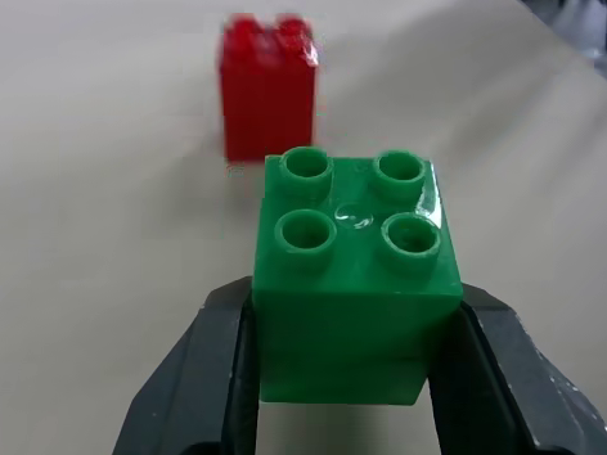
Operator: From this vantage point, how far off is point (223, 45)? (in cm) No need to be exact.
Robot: Approximately 17 cm.
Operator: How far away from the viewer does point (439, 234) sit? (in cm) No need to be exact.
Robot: Around 8 cm.
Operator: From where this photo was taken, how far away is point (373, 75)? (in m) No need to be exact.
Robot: About 0.23 m from the camera.
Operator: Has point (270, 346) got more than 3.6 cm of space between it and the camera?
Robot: yes
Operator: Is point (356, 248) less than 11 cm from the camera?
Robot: yes
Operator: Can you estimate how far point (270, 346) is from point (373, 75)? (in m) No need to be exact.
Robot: About 0.17 m.
